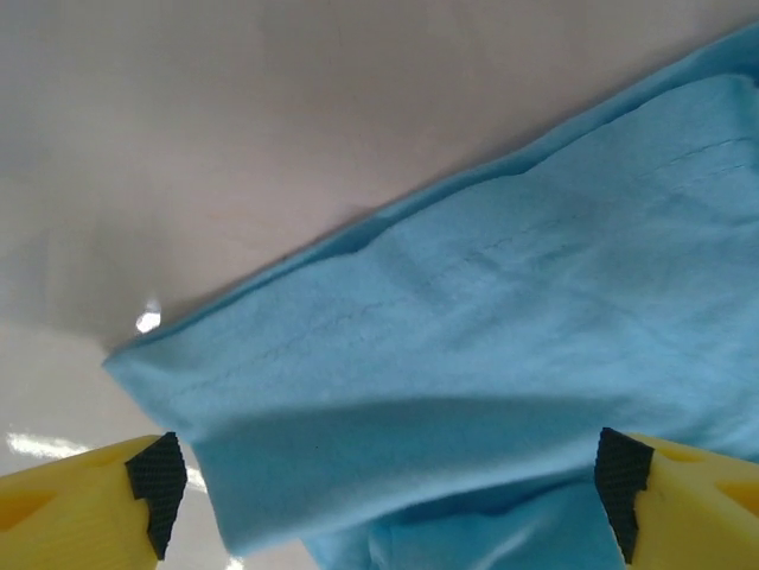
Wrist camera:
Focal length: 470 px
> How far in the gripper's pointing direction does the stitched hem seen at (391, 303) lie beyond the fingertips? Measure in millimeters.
26 millimeters along the approach axis.
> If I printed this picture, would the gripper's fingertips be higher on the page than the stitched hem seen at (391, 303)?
No.
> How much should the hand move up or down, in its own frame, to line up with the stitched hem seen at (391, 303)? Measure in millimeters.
Move the gripper 21 millimeters up.
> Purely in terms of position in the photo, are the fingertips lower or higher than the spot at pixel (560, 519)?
In the photo, the fingertips appear higher than the spot at pixel (560, 519).
